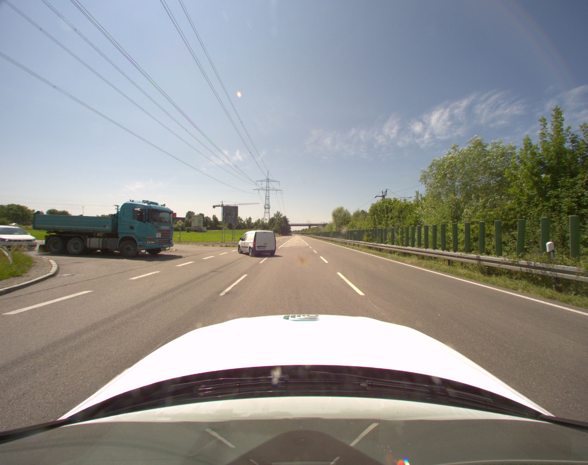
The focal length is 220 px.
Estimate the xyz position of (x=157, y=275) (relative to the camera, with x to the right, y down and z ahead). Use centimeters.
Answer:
(-525, 164, 820)

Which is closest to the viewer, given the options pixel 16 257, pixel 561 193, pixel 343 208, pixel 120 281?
pixel 120 281

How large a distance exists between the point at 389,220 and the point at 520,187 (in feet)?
37.5

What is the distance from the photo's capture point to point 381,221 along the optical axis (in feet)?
75.3

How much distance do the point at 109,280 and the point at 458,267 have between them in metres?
13.0

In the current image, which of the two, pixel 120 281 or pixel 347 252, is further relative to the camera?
pixel 347 252

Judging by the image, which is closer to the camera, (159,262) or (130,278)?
(130,278)

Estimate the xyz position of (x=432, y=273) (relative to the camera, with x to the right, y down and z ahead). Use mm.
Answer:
(5054, 1556, 8274)

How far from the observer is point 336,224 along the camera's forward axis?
155ft

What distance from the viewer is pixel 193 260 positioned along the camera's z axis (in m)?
12.6

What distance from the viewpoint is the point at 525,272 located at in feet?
21.1

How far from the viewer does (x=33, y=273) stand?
27.1 feet

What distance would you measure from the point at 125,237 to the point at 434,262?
17.5m

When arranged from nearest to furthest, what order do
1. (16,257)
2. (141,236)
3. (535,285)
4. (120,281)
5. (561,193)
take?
(535,285) < (120,281) < (561,193) < (16,257) < (141,236)

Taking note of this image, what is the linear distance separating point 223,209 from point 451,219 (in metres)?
28.4

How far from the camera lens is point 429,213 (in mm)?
15376

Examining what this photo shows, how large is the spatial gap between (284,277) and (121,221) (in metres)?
11.7

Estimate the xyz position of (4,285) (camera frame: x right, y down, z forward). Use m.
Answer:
(-8.55, 1.56, 6.41)

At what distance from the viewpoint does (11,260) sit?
8.52 meters

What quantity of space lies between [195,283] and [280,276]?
2760mm

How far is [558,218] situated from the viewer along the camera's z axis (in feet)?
25.5

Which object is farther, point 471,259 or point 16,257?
point 16,257

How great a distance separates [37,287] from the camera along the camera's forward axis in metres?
6.49
